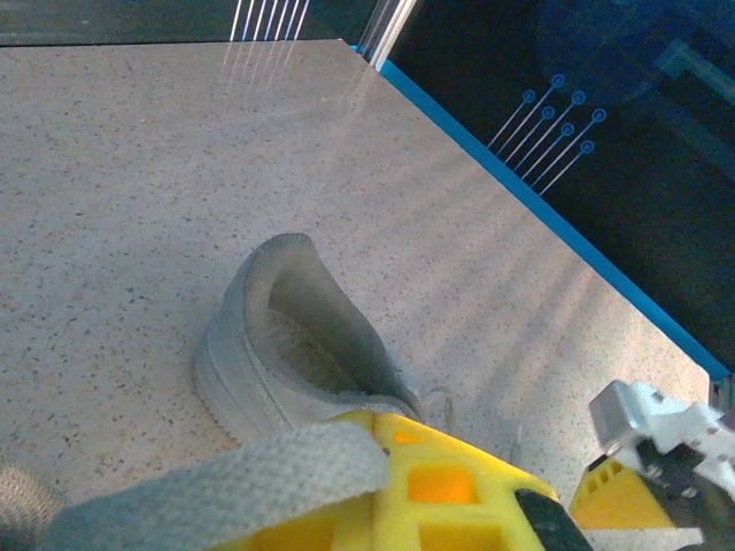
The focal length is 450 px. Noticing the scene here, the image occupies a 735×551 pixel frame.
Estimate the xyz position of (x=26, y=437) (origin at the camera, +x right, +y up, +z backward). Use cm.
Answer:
(-16.9, -8.1, -21.9)

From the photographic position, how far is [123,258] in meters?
0.30

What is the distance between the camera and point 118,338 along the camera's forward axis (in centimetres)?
26.8

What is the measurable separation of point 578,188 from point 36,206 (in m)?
0.65

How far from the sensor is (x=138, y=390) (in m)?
0.26

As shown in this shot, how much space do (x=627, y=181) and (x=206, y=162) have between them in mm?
549

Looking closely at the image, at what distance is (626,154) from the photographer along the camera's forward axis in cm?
60.1

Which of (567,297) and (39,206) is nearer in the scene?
(39,206)

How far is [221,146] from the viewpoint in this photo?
16.32 inches

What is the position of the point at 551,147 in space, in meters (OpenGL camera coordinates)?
(0.271, 0.187, -0.654)

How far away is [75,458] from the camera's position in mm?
223

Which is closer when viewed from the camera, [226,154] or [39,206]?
[39,206]

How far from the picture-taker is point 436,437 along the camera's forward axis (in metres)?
0.08

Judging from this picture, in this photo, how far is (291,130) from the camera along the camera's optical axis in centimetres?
48.1

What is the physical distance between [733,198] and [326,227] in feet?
1.69

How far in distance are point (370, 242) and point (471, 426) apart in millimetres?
186

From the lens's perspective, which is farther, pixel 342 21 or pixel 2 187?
pixel 342 21
